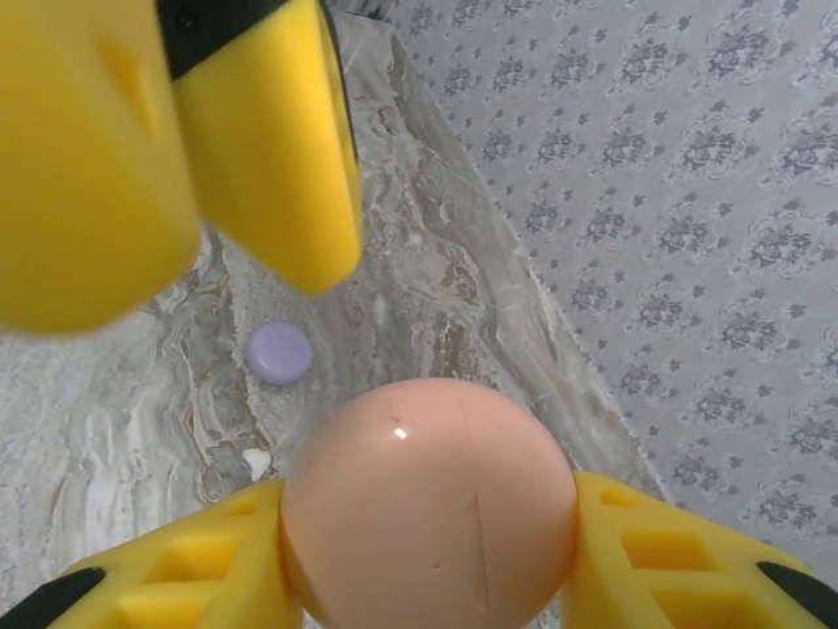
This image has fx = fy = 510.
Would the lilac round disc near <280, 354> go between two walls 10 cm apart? Yes.
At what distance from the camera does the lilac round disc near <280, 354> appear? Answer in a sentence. Seen from the camera, the lilac round disc near <280, 354> lies at a depth of 37.6 cm.
